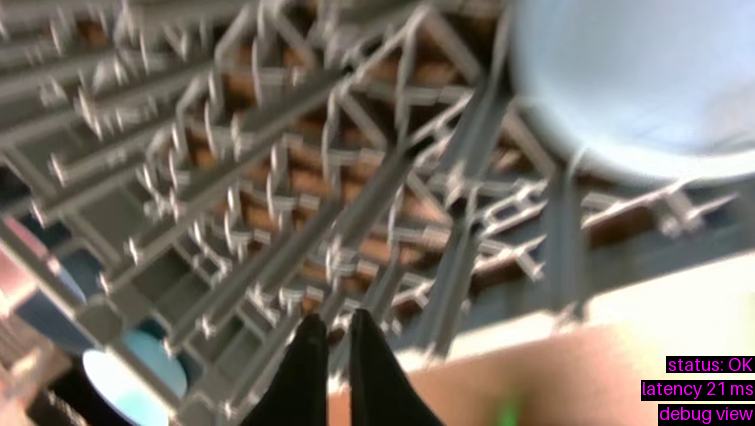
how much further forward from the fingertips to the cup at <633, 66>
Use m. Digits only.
0.072
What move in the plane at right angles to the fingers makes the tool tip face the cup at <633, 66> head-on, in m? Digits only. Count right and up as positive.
[+0.098, +0.052]
